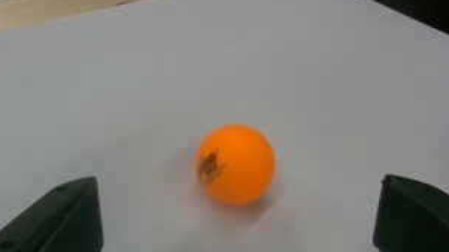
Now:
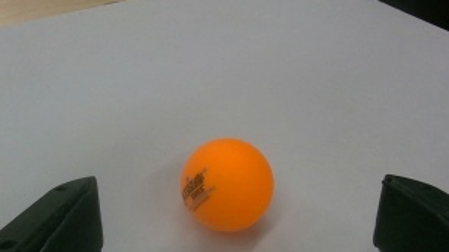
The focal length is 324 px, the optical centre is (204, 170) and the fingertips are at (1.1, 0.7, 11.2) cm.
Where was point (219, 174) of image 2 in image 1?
[229, 153]
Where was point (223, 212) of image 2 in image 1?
[232, 186]
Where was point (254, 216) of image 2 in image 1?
[259, 190]
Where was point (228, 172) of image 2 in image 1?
[237, 151]
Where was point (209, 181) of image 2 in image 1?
[221, 159]
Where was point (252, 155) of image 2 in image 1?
[258, 139]
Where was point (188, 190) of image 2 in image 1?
[203, 167]
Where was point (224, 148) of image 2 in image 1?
[233, 132]
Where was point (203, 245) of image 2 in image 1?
[214, 216]
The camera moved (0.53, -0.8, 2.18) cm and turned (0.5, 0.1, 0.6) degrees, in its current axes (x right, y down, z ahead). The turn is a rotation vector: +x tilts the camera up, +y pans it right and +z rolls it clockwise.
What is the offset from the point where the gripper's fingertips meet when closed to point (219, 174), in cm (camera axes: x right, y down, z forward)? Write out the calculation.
Match in image 1: (229, 153)
Lens distortion: small
Corrected for the turn = (229, 153) rotated by (-0.5, -0.1, -0.6) degrees = (228, 156)
Disparity in y = 156 - 174 = -18 px
Pixels from centre = 156 - 170 = -14 px
Depth = (focal length * move down - pixels from centre * move ahead) / disparity = (324 * (-0.8) - (-14) * 2.18) / (-18) = (-259.2 - (-30.52)) / (-18) = -228.68 / (-18) = 12.7 cm
Right of the camera = (x - centre x) * depth / focal length = (219 - 204) * 12.7 / 324 = 0.6 cm
Down from the camera = (y - centre y) * depth / focal length = (174 - 170) * 12.7 / 324 = 0.2 cm
From the fingertips = (right, down, depth) - fingertips = (0.6, 0.2, 12.7) - (1.1, 0.7, 11.2) = (-0.5, -0.5, 1.5) cm
If I closed now, would that point be between the fingertips? no
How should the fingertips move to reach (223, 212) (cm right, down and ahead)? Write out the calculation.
Match in image 1: (232, 186)
Lens distortion: small
Corrected for the turn = (232, 186) rotated by (-0.5, -0.1, -0.6) degrees = (232, 189)
Disparity in y = 189 - 212 = -23 px
Pixels from centre = 189 - 170 = 19 px
Depth = (focal length * move down - pixels from centre * move ahead) / disparity = (324 * (-0.8) - 19 * 2.18) / (-23) = (-259.2 - 41.42) / (-23) = -300.62 / (-23) = 13.1 cm
Right of the camera = (x - centre x) * depth / focal length = (223 - 204) * 13.1 / 324 = 0.8 cm
Down from the camera = (y - centre y) * depth / focal length = (212 - 170) * 13.1 / 324 = 1.7 cm
From the fingertips = (right, down, depth) - fingertips = (0.8, 1.7, 13.1) - (1.1, 0.7, 11.2) = (-0.3, 1.0, 1.9) cm
If I closed now, would that point be between the fingertips? maybe
